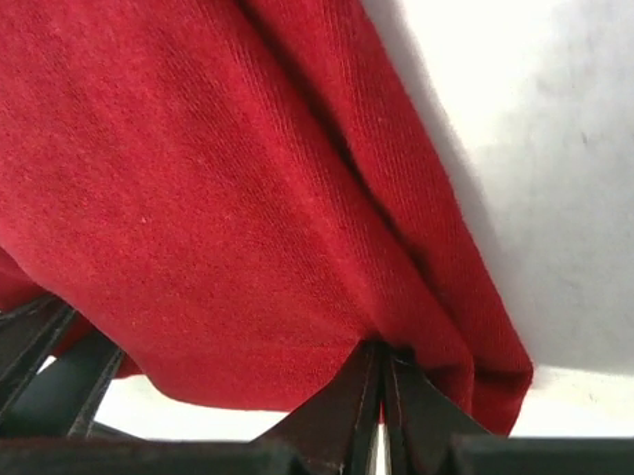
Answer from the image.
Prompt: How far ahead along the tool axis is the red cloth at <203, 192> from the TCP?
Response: 1.0 cm.

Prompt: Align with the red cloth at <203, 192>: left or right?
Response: Left.

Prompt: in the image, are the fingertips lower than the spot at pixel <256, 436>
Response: No.

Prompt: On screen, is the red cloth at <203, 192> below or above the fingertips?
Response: Above.

